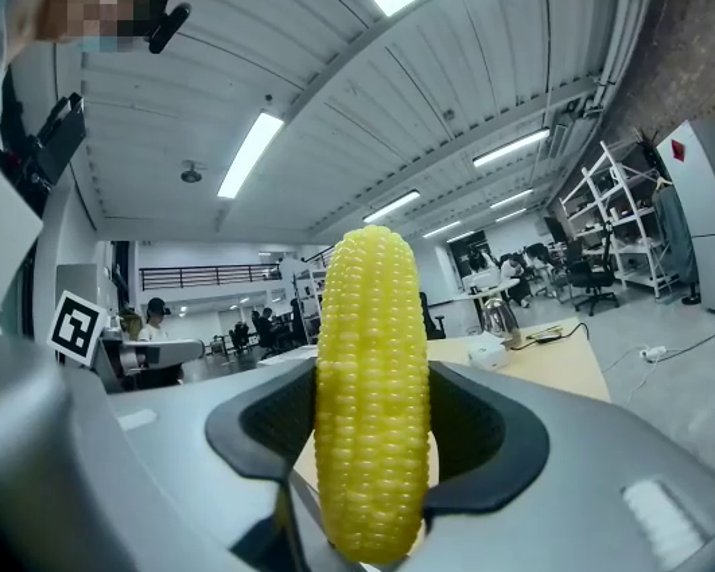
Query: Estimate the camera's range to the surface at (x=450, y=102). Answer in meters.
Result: 1.535 meters
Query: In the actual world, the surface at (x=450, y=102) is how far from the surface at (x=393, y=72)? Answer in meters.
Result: 0.818 meters
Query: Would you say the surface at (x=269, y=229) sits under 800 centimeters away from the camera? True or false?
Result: true
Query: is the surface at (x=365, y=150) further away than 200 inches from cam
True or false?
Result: false
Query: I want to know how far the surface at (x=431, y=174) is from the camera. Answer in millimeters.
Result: 3012 millimeters
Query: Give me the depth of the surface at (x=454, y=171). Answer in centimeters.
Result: 302.3 centimeters
